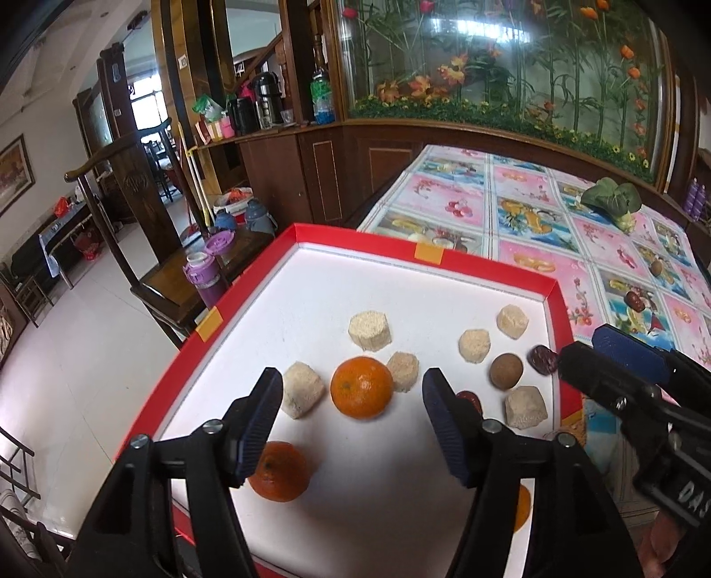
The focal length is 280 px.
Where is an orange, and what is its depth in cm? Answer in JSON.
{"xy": [361, 387], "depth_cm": 13.2}
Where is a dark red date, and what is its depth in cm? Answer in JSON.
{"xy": [543, 359], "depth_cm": 15.6}
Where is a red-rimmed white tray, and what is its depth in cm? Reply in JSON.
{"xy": [353, 237], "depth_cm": 24.2}
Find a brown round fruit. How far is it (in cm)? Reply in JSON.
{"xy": [505, 371], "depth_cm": 14.5}
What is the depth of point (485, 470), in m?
0.057
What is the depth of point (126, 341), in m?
1.163
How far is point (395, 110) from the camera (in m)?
1.064
